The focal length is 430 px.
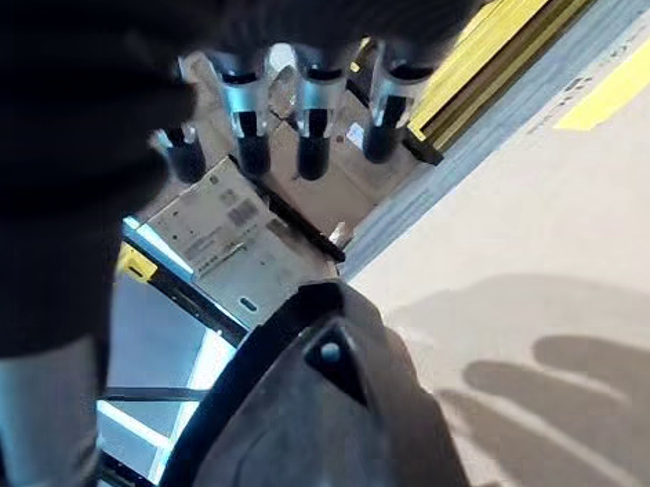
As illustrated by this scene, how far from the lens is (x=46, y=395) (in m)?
0.086

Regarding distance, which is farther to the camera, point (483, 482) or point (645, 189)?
point (645, 189)

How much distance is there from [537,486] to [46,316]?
0.382 feet

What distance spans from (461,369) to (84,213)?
0.135 meters

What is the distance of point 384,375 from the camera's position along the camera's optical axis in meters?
0.110

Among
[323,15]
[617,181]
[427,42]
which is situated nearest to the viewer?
[323,15]

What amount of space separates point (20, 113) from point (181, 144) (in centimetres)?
12.9

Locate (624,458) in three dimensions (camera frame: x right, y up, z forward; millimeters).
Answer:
(63, -46, 103)

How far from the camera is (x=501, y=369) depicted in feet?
0.484

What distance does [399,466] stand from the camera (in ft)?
0.281

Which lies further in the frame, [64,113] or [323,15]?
[323,15]

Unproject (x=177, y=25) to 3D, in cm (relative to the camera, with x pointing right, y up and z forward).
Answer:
(-2.7, 3.9, 7.5)

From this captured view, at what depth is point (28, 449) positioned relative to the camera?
0.091 m

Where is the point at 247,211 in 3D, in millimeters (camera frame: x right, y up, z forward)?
(-234, 96, 1294)

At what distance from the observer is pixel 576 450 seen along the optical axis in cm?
11.1

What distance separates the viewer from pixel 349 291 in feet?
0.482

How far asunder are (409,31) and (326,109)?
0.219ft

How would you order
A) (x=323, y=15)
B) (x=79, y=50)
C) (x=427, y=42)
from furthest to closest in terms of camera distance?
(x=427, y=42) > (x=323, y=15) > (x=79, y=50)

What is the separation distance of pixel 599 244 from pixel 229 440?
13.6 cm

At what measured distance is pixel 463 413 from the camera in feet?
0.478

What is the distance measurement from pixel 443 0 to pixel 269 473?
0.431ft

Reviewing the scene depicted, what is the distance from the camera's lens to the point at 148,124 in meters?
0.077
